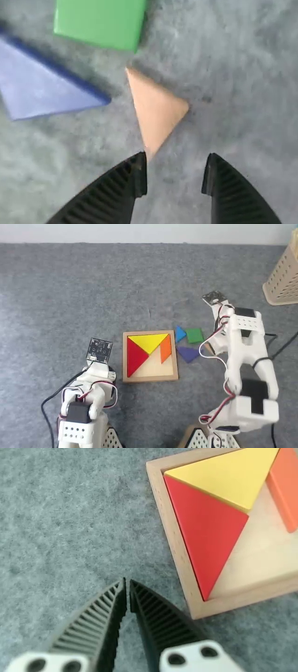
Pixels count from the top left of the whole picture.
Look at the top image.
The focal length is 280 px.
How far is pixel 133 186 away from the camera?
10.9 centimetres

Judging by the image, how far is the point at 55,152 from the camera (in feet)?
0.486

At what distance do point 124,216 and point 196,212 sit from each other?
7.5cm

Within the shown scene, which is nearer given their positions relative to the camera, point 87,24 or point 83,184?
point 87,24

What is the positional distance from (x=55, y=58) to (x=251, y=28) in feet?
0.287

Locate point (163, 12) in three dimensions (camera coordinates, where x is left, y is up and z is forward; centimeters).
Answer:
(-0.6, 4.2, 11.8)

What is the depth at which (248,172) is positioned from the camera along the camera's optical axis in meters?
0.145

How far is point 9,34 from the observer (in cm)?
12.6

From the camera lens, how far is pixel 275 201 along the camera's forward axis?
0.151 meters

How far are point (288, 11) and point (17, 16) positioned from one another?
114 millimetres

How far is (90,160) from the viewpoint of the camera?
0.490 feet

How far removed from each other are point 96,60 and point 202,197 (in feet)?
0.302

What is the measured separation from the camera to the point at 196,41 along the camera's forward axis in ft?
0.399

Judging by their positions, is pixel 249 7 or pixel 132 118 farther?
pixel 132 118

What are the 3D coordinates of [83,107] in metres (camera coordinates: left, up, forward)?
(0.030, 0.002, 0.130)

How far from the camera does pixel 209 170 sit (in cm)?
11.4

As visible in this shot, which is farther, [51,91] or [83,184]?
[83,184]
